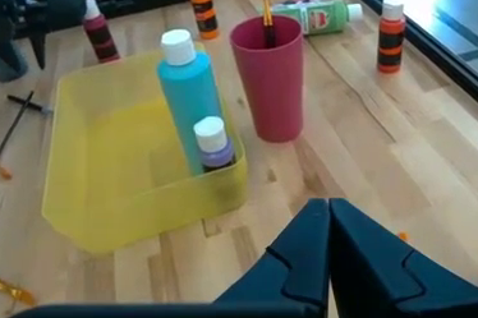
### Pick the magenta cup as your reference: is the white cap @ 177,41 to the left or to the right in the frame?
left

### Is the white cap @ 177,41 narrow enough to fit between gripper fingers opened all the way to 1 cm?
no

